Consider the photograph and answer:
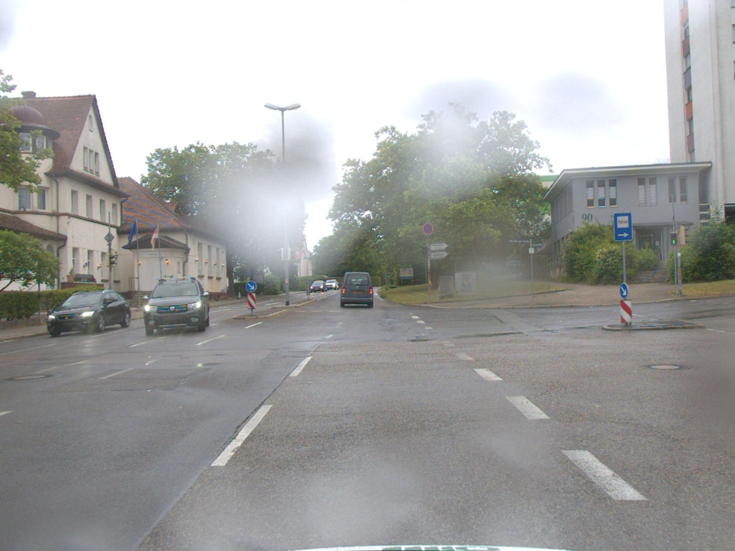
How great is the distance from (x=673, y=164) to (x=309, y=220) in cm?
3484

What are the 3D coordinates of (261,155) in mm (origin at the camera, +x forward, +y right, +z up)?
(74622, -10594, 11403)

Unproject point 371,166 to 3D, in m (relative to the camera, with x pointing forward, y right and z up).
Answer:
(59.65, 0.31, 8.36)

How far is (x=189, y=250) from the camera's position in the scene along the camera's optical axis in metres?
55.5

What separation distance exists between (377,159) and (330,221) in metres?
6.82

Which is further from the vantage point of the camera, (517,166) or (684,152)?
(517,166)

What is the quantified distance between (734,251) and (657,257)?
6.44 meters

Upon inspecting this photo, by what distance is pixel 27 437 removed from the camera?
25.7 feet

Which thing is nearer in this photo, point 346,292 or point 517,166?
point 346,292

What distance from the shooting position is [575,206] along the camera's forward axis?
191 ft

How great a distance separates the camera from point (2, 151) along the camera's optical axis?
2551 centimetres

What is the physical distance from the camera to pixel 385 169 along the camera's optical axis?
192ft

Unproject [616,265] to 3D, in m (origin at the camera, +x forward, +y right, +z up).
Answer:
(45.51, 15.48, 0.58)

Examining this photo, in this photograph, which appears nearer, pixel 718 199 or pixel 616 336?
pixel 616 336

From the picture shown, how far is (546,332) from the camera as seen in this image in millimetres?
20447

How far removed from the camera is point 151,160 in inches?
2814

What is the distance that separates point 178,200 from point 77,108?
1881 cm

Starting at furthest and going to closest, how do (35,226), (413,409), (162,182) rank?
(162,182), (35,226), (413,409)

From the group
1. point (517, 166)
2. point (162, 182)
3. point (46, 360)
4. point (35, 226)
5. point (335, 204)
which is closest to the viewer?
point (46, 360)

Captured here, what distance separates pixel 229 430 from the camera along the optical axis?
7869 millimetres

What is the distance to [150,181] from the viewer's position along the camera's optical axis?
224 ft

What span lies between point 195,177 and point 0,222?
26253 millimetres

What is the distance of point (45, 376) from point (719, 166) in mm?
53639
